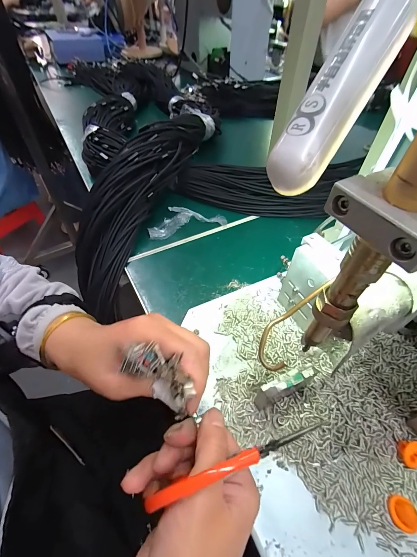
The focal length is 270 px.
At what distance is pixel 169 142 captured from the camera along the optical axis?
42.9cm

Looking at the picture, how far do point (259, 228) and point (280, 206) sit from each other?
5.9 cm

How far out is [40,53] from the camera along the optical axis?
1.064m

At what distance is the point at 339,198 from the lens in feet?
0.335

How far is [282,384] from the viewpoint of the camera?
0.210 metres

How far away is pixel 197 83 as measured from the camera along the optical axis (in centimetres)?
79.7

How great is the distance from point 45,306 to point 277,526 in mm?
258

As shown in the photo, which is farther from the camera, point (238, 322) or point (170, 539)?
point (238, 322)

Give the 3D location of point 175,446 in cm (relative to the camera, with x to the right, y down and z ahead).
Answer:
(-2.2, 10.9, 17.7)

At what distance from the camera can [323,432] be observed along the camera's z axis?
22.5 cm

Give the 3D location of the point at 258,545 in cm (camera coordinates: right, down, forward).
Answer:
(3.4, 18.0, 18.5)

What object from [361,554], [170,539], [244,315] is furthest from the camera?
[244,315]

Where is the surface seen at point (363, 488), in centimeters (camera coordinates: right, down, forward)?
(11.8, 15.8, 20.6)

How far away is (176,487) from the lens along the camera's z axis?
0.147 m

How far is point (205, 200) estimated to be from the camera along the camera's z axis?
0.455m

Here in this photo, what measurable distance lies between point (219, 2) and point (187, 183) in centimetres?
74.0

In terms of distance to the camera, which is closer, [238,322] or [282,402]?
[282,402]

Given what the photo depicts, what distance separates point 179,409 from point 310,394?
0.415 feet

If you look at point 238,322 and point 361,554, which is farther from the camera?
point 238,322

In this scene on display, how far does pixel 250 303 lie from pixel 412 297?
16.8 cm

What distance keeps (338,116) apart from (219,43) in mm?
1081

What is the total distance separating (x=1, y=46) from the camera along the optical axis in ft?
2.569

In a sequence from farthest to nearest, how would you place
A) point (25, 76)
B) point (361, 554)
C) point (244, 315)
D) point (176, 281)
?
point (25, 76), point (176, 281), point (244, 315), point (361, 554)
